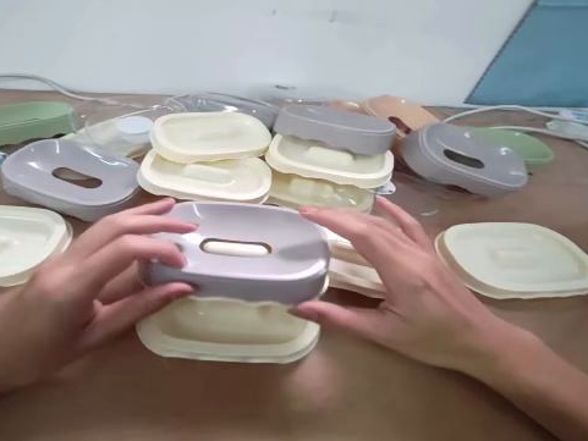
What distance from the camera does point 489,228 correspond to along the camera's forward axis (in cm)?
41.8

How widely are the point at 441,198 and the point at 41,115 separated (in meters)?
0.470

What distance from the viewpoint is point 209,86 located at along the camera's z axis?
1.748 ft

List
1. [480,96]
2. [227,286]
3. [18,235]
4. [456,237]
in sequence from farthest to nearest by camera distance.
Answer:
[480,96] > [456,237] > [18,235] > [227,286]

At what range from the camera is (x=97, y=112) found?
1.478 ft

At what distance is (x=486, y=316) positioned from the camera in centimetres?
29.6

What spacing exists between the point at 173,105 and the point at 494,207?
409mm

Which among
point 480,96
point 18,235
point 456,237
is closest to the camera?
point 18,235

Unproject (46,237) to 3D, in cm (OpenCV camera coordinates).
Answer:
(-22.1, 2.2, 33.9)

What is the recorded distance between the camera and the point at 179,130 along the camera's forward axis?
394 mm

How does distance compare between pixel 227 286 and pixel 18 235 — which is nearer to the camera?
pixel 227 286

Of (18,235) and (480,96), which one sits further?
(480,96)

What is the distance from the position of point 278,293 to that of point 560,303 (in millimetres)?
261

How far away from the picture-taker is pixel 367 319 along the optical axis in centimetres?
27.4

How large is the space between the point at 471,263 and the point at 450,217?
72 millimetres

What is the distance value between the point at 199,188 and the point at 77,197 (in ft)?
0.373

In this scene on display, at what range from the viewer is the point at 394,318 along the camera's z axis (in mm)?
278

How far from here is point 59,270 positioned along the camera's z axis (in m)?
0.221

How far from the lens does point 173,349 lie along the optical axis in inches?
11.79

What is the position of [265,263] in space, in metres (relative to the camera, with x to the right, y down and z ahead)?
(-0.021, 0.037, 0.286)

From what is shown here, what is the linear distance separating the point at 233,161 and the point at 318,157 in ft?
0.305

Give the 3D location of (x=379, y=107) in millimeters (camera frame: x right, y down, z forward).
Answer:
(115, -196, 500)
